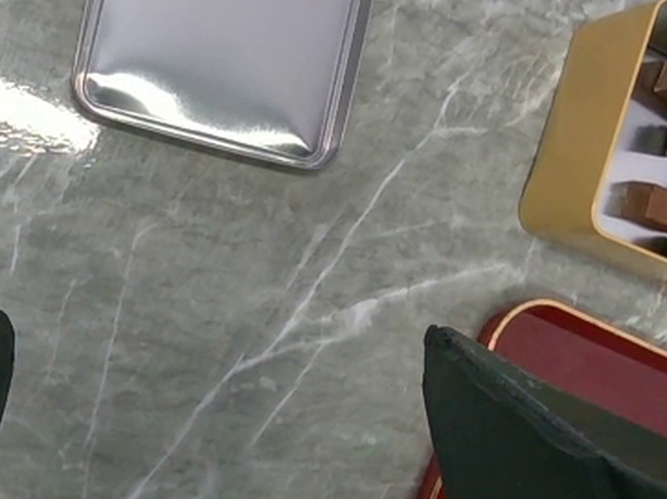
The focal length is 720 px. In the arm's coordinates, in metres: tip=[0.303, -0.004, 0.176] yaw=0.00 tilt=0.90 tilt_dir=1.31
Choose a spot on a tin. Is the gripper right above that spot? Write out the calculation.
Tin: pixel (572, 184)
Going straight down, the gripper lands at: (113, 284)
Error right in the picture: about 0.204 m
Error up in the picture: about 0.047 m
Picture right, in the arm's axes = (cos(yaw), sin(yaw)) = (cos(0.00), sin(0.00)) = (1.000, 0.000)
Picture up, in the arm's axes = (-sin(yaw), cos(yaw)) = (0.000, 1.000)
Move = error right * picture right + error up * picture up = 0.204 * (1.000, 0.000) + 0.047 * (0.000, 1.000) = (0.204, 0.047) m
New position = tip + move = (0.303, -0.004) + (0.204, 0.047) = (0.507, 0.043) m
Distance to move = sqrt(0.204^2 + 0.047^2) = 0.209 m
Lined up (within 0.02 m)? 0.209 >= 0.02, so no
